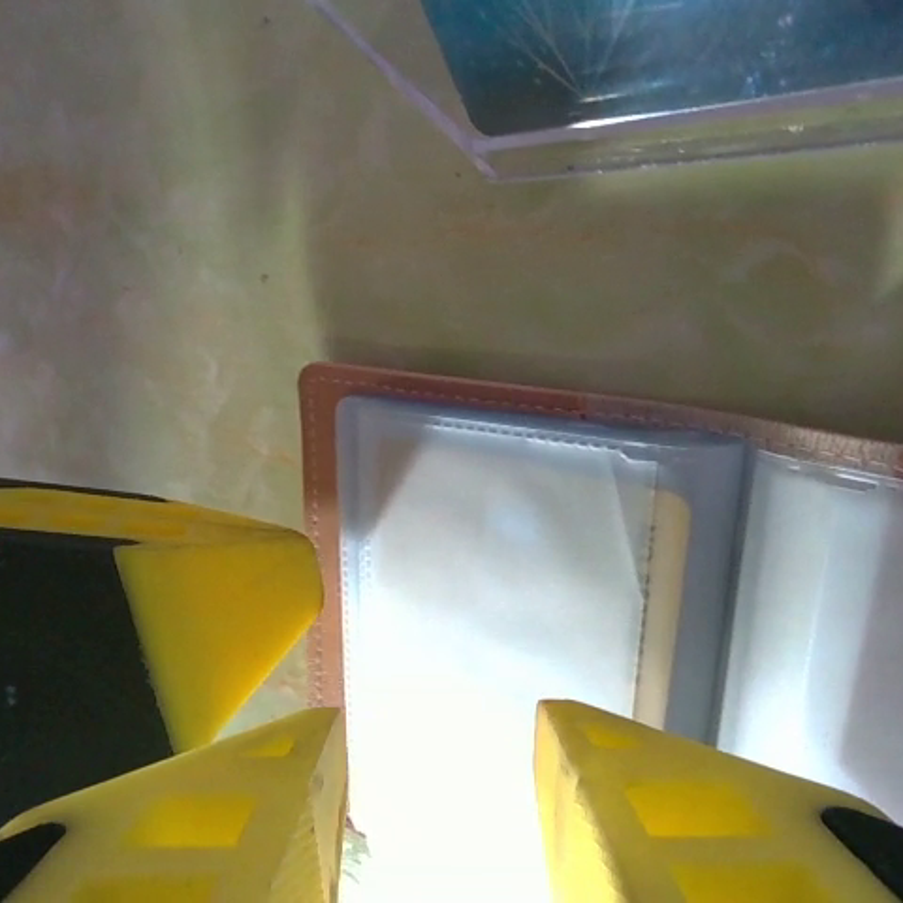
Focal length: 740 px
For alignment with the yellowish-tan credit card at <672, 584>, would you move the gripper left or right?
Answer:
Right, I think.
For alignment with the teal credit card at <723, 47>, would you move the gripper left or right?
Answer:
Right, I think.
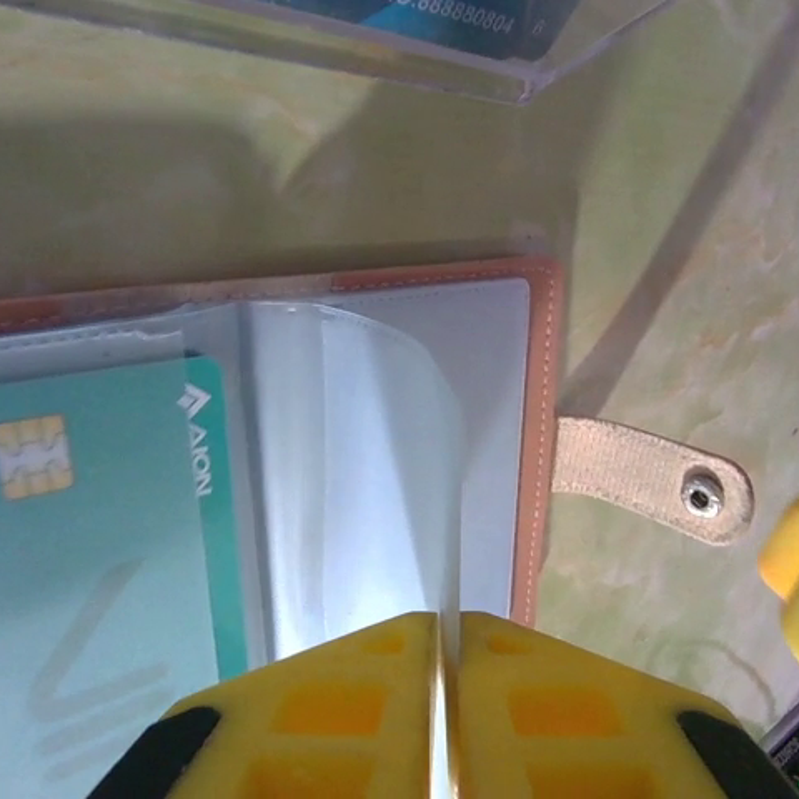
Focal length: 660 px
For alignment with the teal credit card at <72, 566>, would you move the gripper left or right?
Answer:
Left, I think.
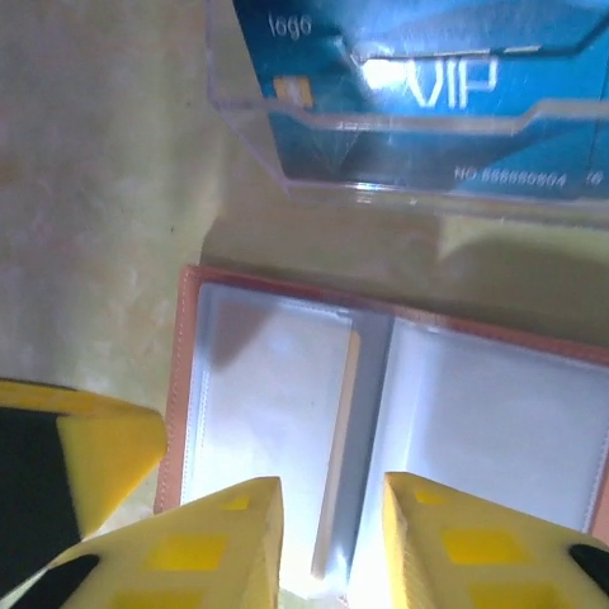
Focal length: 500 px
For alignment with the tray at <459, 209>, would you move the gripper left or right?
Answer:
Right, I think.
